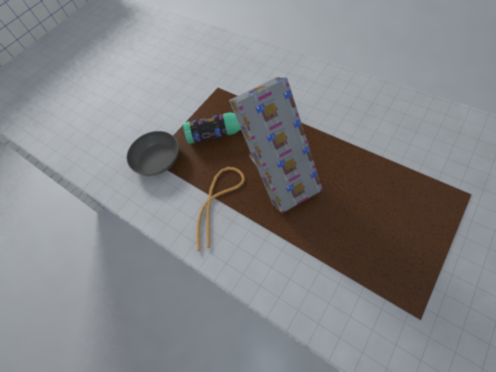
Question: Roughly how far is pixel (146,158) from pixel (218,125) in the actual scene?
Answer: 198mm.

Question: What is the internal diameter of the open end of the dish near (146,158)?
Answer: 123mm.

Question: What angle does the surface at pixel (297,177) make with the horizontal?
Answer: 56 degrees.

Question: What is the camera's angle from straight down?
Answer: 30 degrees.

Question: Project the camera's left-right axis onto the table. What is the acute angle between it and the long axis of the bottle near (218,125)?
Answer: 11 degrees.

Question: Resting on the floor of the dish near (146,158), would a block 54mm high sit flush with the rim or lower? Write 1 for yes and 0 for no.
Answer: 0

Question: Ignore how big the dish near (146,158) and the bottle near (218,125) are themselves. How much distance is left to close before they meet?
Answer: 23mm.

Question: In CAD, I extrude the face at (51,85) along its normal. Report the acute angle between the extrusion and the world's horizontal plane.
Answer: 90 degrees.

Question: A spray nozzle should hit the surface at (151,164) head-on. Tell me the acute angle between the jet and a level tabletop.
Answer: 90 degrees.

